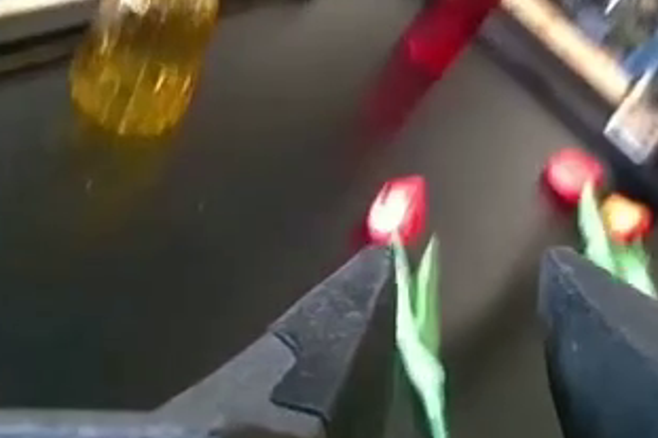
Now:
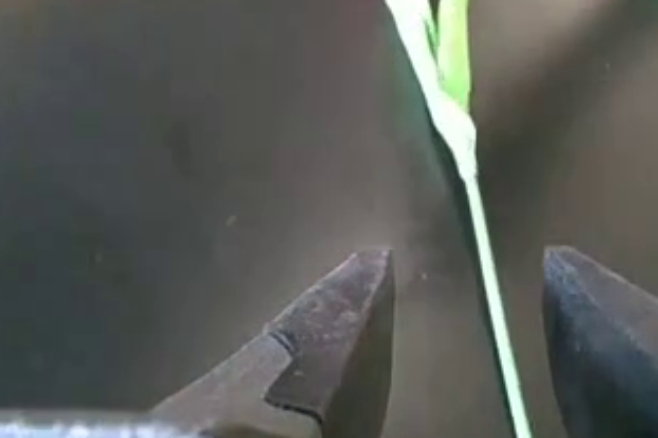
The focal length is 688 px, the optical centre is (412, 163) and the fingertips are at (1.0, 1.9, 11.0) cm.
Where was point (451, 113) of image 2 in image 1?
[425, 361]
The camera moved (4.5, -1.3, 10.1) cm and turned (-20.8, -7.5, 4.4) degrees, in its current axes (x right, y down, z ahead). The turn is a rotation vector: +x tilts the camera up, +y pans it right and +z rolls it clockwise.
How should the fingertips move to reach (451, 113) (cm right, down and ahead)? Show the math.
Same point in image 1: (425, 361)
Lens distortion: small
With the camera's turn undone = (425, 361) rotated by (20.8, 7.5, -4.4) degrees = (520, 102)
Parallax in x = 520 - 451 = 69 px
Pixels from centre = 520 - 412 = 108 px
Depth = (focal length * move right - pixels from centre * move ahead) / parallax = (688 * 4.5 - 108 * 10.1) / 69 = (3096 - 1090.8) / 69 = 2005.2 / 69 = 29.1 cm
Right of the camera = (x - centre x) * depth / focal length = (451 - 412) * 29.1 / 688 = 1.6 cm
Down from the camera = (y - centre y) * depth / focal length = (113 - 163) * 29.1 / 688 = -2.1 cm
Offset = (right, down, depth) - fingertips = (1.6, -2.1, 29.1) - (1.0, 1.9, 11.0) = (0.6, -4.0, 18.1) cm
Would closing now pinch that exact spot? no
